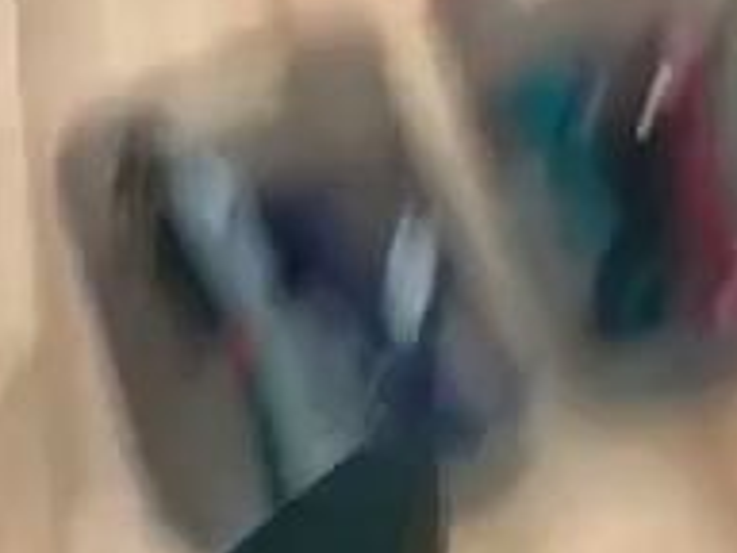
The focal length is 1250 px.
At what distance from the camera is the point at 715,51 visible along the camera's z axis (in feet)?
1.864

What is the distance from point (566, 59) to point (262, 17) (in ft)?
0.525

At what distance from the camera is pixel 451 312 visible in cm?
54.2

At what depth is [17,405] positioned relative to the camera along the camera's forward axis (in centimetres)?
56.5

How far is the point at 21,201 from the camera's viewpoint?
0.614 metres

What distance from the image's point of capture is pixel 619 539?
0.485 m

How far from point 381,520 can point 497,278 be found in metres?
0.467

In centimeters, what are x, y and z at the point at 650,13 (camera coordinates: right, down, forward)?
(13.2, -12.2, 56.6)

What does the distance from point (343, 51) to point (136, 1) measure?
0.393 ft

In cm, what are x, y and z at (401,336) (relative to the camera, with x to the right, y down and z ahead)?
(1.6, 2.5, 53.3)

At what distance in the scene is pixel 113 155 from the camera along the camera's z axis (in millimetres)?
551

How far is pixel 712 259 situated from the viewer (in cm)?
51.2

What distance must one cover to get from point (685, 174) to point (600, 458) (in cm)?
12.8

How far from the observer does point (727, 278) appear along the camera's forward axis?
1.664 ft

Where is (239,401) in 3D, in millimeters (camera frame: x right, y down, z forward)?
(-52, 52, 536)

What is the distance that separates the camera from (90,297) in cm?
58.0

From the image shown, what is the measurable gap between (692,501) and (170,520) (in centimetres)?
21.1
